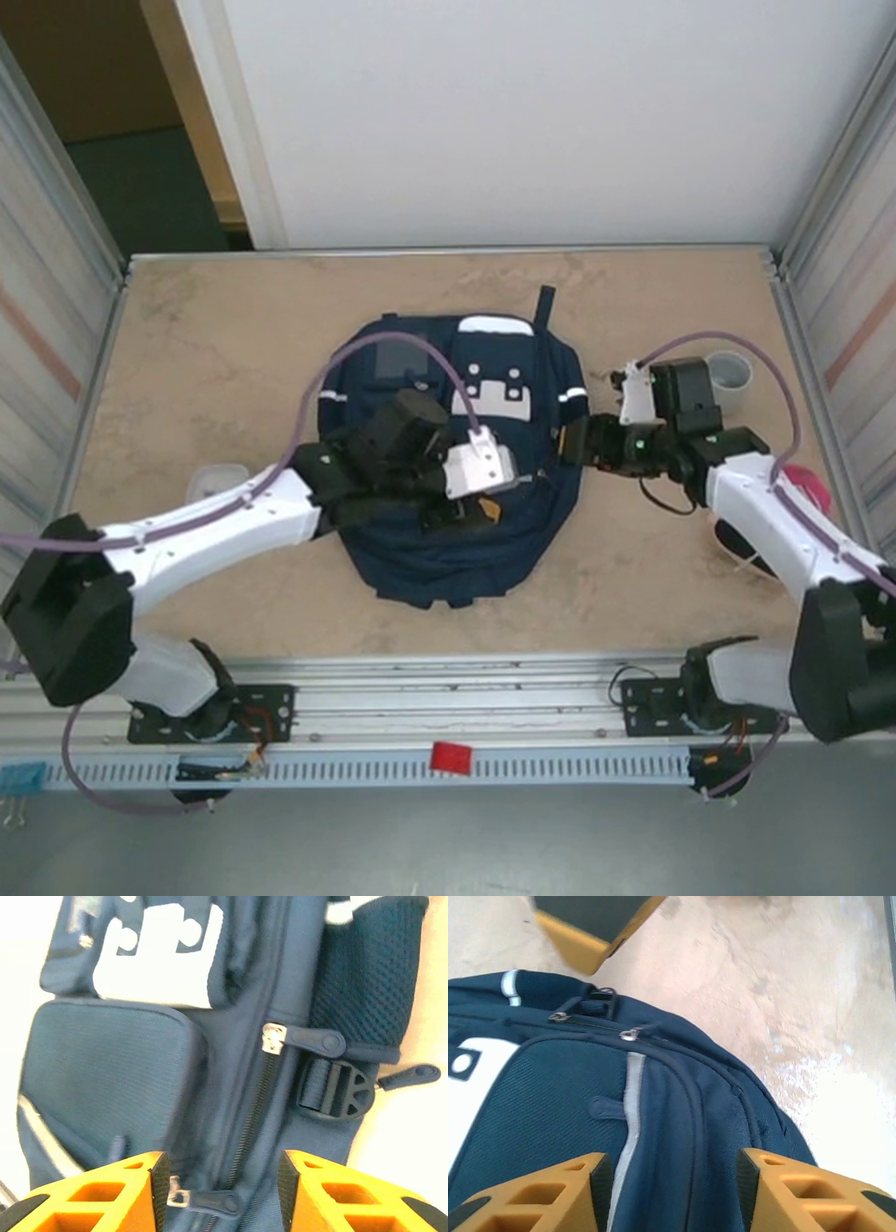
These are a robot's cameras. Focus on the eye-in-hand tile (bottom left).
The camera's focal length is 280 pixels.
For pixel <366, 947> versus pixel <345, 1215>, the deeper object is pixel <366, 947>.
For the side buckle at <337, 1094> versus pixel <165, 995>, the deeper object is pixel <165, 995>.
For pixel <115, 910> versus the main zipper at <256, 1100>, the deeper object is pixel <115, 910>.
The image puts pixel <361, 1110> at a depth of 5 in.
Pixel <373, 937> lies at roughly 5 in from the camera.
